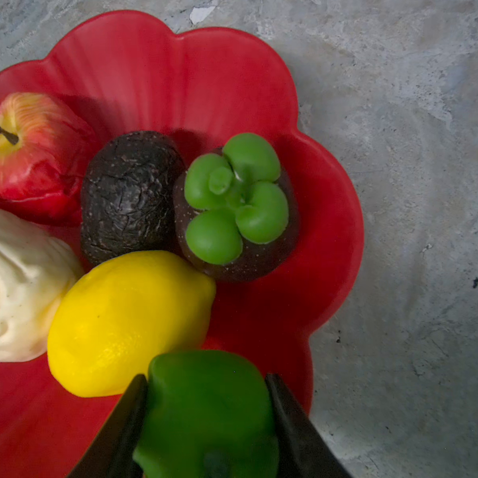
**Relative to the hand, does the wrinkled beige plastic pear fall on the left or right?**
left

**Which way is the lemon @ (134, 312), left or right of the gripper jaws?**
left

**relative position of the red fruit bowl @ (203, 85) wrt fingertips in gripper coords
(in inches)**
0.1 inches to the right; 3.5 inches up; 4.7 inches forward

**In the end effector frame, what up/down move lines me up with the wrinkled beige plastic pear, in inches?**
0.7 inches up

**What's the distance to the wrinkled beige plastic pear from the camera position, in inches?**
~4.8 inches

